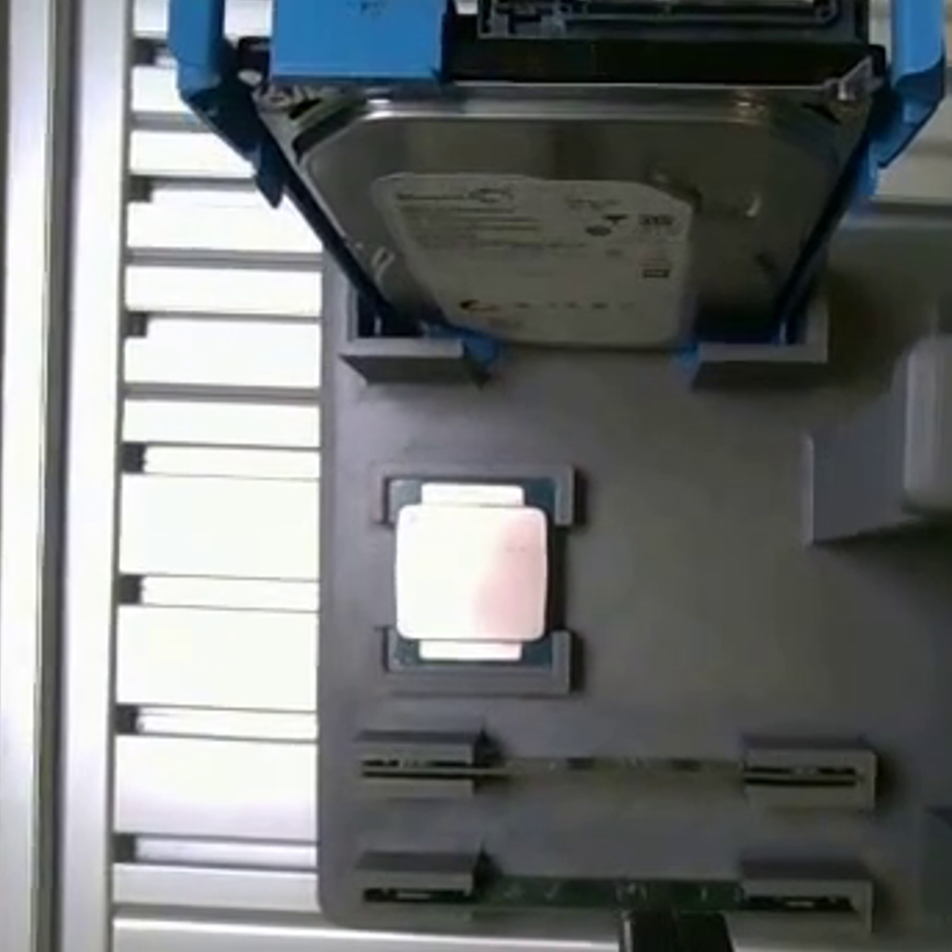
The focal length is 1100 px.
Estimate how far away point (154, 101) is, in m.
0.326
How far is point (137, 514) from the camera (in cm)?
32.9
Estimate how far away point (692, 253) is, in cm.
23.2
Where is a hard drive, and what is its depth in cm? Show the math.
Pixel: (556, 165)
Endpoints: (233, 146), (891, 160)
Size in pixels = √((891 − 233)² + (160 − 146)²) = 658 px
Physical size ≈ 11.2 cm
Distance from the camera = focal length × physical size ÷ size in pixels = 1100 × 11.2 ÷ 658 = 18.7 cm
